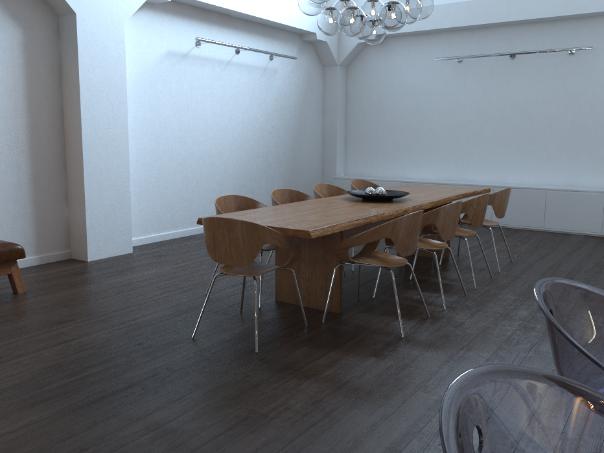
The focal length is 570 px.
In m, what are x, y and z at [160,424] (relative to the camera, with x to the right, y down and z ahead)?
(-0.66, 0.93, 2.69)

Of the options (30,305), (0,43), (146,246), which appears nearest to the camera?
(30,305)

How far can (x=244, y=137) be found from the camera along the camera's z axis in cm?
852

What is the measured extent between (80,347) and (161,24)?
4673mm

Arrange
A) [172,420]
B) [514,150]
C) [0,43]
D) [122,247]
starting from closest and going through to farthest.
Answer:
[172,420], [0,43], [122,247], [514,150]

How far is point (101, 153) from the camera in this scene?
20.0ft

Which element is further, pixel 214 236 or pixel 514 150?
pixel 514 150

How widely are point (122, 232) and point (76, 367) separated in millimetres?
3277

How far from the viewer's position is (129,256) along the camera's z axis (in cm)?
638

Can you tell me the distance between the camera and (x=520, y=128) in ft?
28.6

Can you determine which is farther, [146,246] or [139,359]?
[146,246]

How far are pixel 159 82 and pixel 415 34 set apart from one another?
455cm

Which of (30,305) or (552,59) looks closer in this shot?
(30,305)

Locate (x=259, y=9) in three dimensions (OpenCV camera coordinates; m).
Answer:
(-0.60, -3.06, 8.06)

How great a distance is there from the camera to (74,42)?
5762 millimetres

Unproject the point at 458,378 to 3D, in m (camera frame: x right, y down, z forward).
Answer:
(0.21, 0.21, 0.79)

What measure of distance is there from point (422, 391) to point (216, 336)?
1463 mm

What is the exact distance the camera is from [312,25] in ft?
30.2

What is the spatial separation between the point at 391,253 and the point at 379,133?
3.86 meters

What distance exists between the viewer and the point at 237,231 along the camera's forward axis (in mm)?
3575

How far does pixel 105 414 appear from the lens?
2778 mm

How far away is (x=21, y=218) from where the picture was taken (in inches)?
226

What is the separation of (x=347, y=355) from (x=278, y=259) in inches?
51.1
